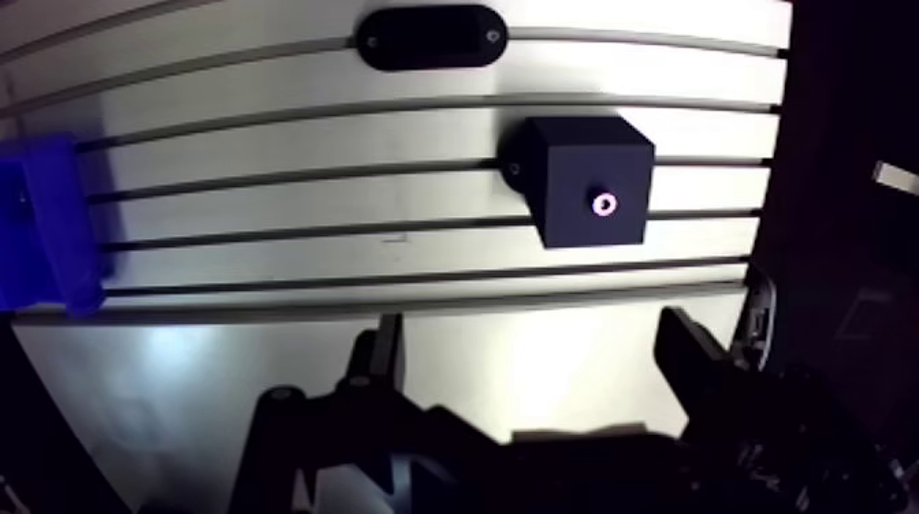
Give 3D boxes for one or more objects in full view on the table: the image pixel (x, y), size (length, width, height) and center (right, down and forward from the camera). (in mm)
black box: [581, 181]; [92, 78, 78]; [81, -58, 366] mm

